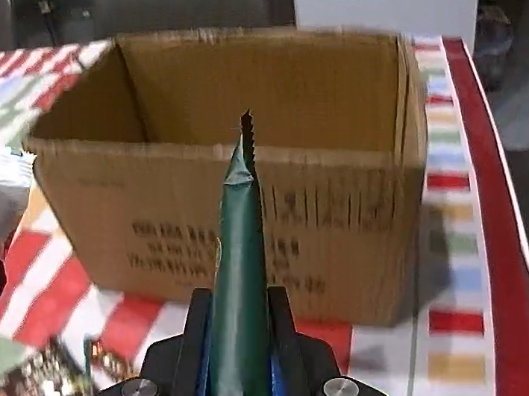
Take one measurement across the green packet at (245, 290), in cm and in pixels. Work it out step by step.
Physical size ≈ 1.2 cm
Edge pixels: (213, 290), (266, 290)
Size in pixels = 266 - 213 = 53 px
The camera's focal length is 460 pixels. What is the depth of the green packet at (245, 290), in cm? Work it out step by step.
Depth = focal length × physical size / size in pixels = 460 × 1.2 / 53 = 10.4 cm
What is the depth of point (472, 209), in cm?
36.1
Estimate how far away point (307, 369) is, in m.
0.085
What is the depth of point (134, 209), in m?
0.266
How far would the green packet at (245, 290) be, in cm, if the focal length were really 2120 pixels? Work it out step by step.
Depth = focal length × physical size / size in pixels = 2120 × 1.2 / 53 = 48.0 cm
